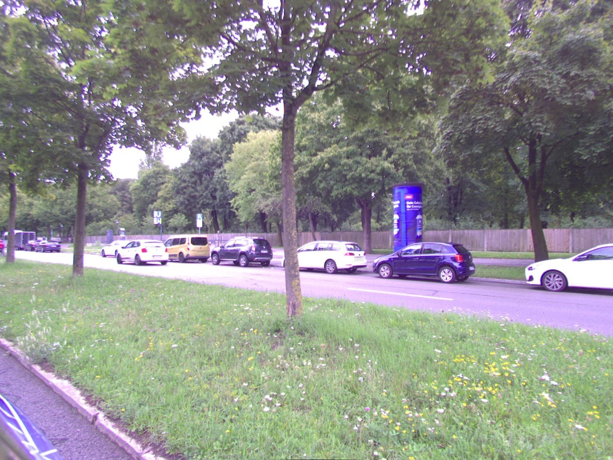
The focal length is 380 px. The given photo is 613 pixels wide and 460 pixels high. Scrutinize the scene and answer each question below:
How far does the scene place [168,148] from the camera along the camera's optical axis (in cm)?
1251

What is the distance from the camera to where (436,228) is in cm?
3567

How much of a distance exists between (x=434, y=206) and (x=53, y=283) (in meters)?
33.4

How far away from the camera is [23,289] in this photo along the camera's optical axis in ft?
31.1

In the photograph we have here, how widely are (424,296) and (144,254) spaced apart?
1599 cm

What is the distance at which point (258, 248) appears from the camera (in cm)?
2118

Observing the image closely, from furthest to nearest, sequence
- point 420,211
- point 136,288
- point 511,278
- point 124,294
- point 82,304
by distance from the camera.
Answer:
1. point 420,211
2. point 511,278
3. point 136,288
4. point 124,294
5. point 82,304

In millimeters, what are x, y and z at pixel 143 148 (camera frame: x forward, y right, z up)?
(11223, -4688, 2284)

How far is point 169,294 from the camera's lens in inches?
350

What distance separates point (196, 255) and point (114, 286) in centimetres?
1514

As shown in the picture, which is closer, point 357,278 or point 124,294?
point 124,294

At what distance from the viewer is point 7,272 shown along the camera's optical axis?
46.2 ft

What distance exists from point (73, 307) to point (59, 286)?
325 centimetres

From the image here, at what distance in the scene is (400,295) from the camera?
10065mm

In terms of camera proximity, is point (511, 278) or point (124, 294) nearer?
point (124, 294)

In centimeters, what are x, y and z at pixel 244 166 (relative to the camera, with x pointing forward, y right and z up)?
(4354, -699, 697)

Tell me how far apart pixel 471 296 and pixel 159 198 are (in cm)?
6933

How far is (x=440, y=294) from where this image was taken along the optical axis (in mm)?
10130

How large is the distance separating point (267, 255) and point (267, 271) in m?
2.95

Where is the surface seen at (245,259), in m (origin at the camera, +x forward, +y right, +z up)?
(21.20, -3.33, -1.56)

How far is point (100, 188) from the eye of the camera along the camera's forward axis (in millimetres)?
10488

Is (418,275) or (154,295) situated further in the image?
(418,275)

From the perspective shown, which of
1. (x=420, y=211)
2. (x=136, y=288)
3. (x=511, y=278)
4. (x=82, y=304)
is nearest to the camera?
(x=82, y=304)
